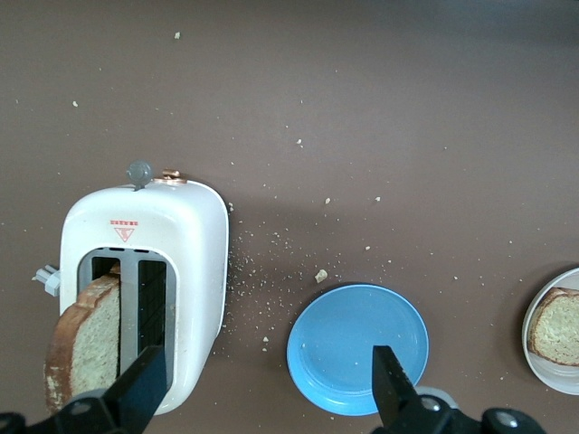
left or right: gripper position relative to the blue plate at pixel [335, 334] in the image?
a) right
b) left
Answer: b
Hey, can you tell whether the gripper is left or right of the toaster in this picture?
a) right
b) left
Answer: a
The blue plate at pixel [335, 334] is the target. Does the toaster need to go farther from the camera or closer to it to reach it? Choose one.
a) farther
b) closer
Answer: a
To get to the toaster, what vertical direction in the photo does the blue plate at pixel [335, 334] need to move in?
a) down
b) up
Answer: b
